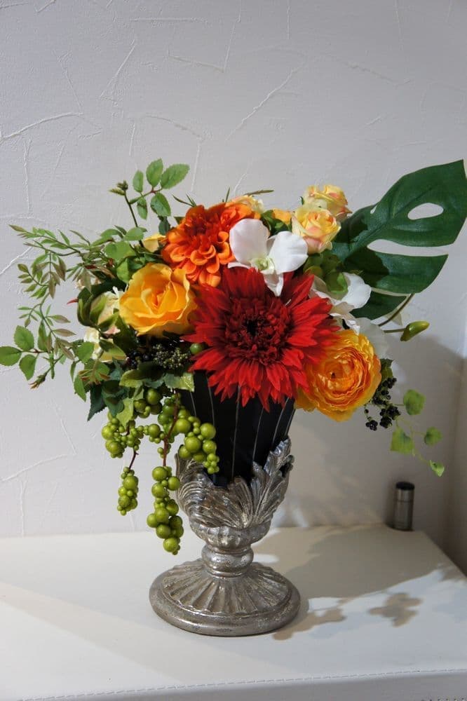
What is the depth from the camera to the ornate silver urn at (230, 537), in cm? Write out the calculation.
Edges: (281, 441), (280, 628)
Actual span across the line of sight: about 16.8 cm
Span in pixels = sqrt((281 - 280)^2 + (628 - 441)^2) = 187 px
Focal length: about 1190 px
Distance = focal length * actual span / span in pixels = 1190 * 16.8 / 187 = 106.9 cm
